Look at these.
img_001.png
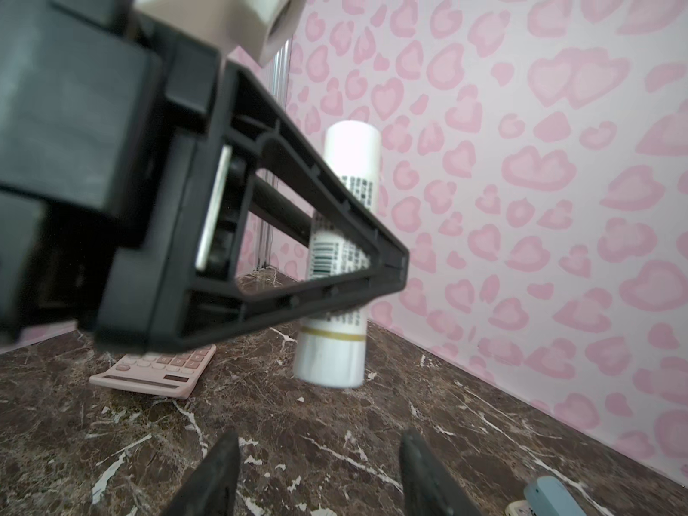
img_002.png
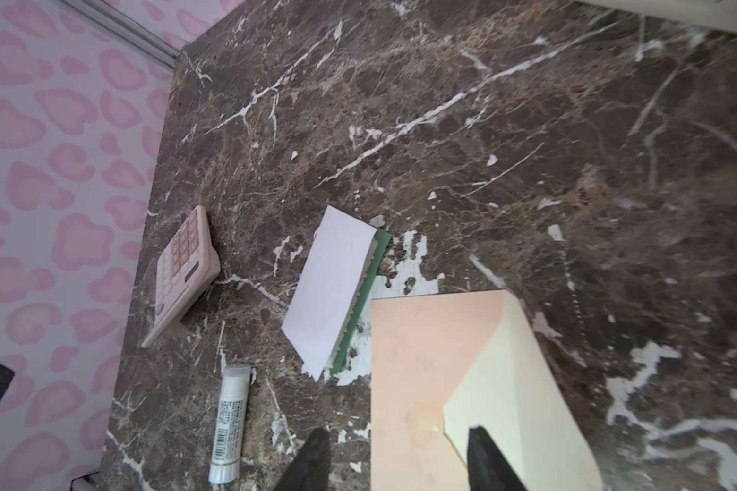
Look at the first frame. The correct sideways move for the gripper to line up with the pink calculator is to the left.
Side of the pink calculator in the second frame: left.
